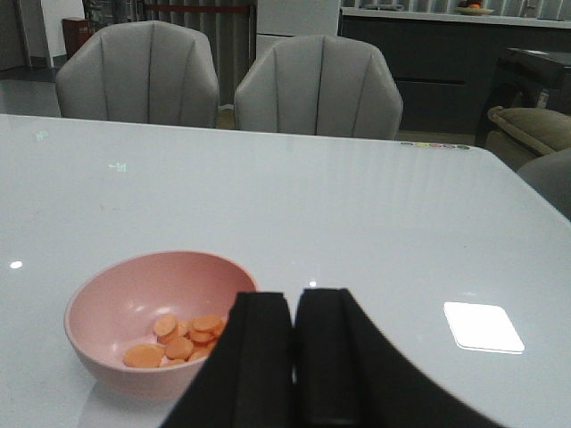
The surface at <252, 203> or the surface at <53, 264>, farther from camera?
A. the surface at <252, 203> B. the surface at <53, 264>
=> A.
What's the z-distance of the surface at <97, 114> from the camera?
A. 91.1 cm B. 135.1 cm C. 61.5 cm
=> B.
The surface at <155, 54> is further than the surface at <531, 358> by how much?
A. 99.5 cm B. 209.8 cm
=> A.
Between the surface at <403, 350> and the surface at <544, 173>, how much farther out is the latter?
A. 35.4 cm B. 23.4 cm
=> A.
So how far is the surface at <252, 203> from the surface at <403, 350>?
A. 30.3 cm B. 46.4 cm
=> A.
